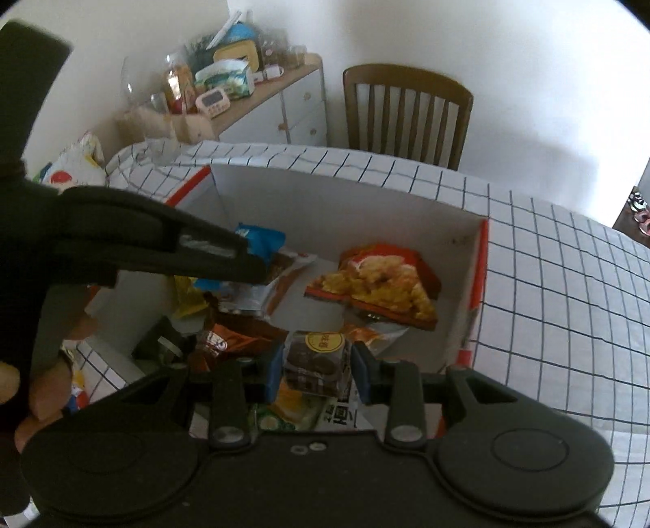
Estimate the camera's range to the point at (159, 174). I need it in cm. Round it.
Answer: 48 centimeters.
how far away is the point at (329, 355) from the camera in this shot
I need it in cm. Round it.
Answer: Roughly 13 centimeters.
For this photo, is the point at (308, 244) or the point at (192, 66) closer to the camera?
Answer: The point at (308, 244) is in front.
